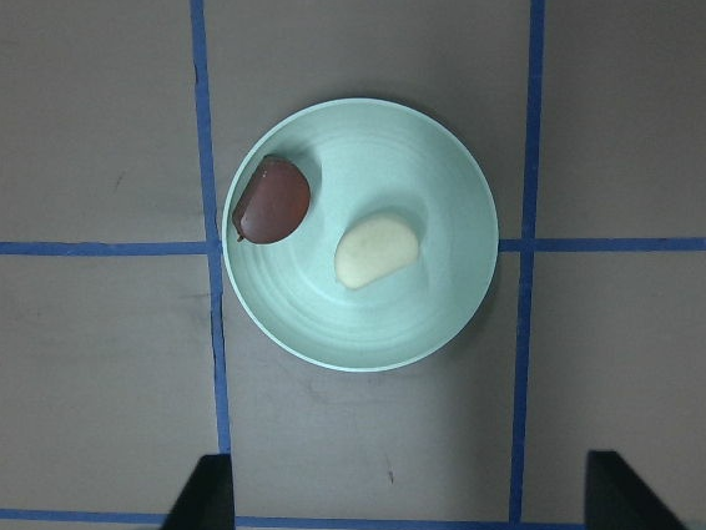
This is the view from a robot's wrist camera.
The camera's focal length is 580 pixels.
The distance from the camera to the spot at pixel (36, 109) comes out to four hundred thirty-five millimetres.
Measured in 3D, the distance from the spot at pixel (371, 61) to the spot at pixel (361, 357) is two hundred nineteen millimetres.
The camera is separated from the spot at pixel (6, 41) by four hundred twenty-seven millimetres.
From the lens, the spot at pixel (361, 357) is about four hundred forty-two millimetres away.
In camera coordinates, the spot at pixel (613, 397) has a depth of four hundred fifty-four millimetres.
